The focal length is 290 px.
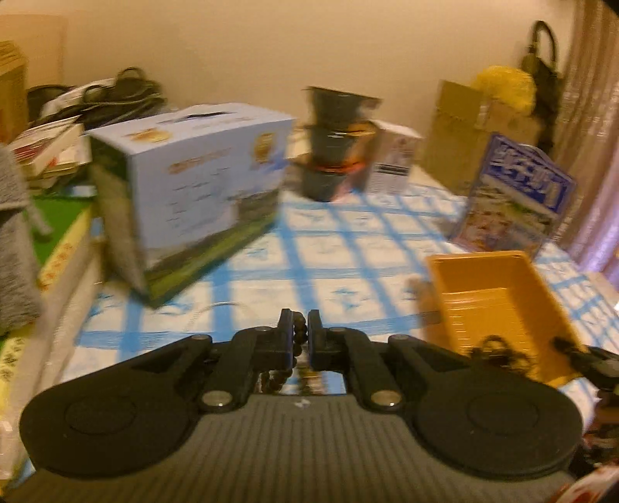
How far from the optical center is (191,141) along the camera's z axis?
262 millimetres

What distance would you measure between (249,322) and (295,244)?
0.18m

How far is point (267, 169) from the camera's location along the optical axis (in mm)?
407

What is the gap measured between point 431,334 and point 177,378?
38.9 cm

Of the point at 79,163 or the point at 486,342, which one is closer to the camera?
the point at 486,342

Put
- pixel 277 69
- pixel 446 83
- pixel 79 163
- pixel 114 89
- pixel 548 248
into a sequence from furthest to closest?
pixel 277 69 > pixel 446 83 > pixel 548 248 > pixel 114 89 > pixel 79 163

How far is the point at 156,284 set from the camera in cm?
30.4

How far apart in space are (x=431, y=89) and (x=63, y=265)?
4.995ft

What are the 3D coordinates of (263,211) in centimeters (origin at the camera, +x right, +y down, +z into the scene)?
(-6.0, -5.3, 45.1)

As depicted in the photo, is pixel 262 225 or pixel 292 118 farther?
pixel 262 225

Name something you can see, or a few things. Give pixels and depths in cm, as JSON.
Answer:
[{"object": "orange plastic tray", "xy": [499, 297], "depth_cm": 42.0}]

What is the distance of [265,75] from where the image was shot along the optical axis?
1009mm

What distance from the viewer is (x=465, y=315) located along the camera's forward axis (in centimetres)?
40.2

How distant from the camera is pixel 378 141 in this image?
0.66m

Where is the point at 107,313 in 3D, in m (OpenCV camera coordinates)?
(-0.243, 0.085, 0.295)

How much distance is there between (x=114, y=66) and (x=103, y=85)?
338 mm

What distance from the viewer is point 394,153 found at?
68.2cm

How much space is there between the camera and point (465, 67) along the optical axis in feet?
3.64
